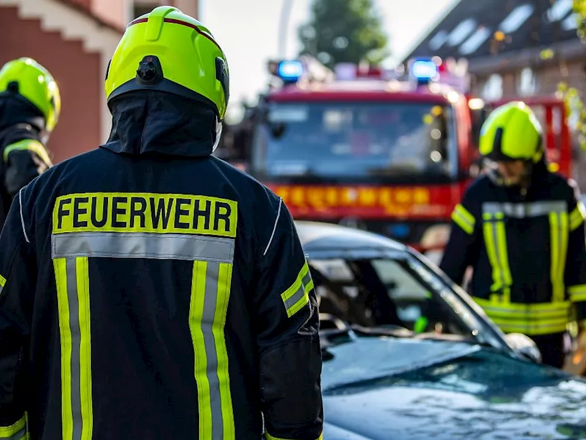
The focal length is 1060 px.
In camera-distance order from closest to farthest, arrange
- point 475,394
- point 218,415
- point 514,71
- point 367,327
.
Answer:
point 218,415 < point 475,394 < point 367,327 < point 514,71

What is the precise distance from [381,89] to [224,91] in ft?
24.9

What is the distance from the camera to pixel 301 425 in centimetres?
215

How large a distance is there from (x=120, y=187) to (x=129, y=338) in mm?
308

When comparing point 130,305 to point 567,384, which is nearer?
point 130,305

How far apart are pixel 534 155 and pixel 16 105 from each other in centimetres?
244

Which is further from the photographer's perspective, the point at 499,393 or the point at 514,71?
the point at 514,71

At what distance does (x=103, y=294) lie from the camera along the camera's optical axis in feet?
7.05

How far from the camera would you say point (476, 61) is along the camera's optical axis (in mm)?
36209

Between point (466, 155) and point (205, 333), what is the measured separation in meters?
7.57

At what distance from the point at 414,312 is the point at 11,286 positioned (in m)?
2.95

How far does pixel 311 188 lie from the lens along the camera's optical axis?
9.18 m

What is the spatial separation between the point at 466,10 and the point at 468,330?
39744 mm

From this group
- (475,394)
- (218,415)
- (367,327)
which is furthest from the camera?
(367,327)

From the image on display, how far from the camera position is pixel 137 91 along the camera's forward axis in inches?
87.7

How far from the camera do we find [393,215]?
9.24 m

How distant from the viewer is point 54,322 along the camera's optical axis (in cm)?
219

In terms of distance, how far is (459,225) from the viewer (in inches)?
203

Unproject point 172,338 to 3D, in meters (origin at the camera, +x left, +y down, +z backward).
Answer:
(0.24, 0.24, -2.13)

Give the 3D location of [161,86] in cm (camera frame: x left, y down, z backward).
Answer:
(27, -28, -221)

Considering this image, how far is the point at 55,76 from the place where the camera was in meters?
19.9

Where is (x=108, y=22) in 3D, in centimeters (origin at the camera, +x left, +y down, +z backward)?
(349, -375, -2016)
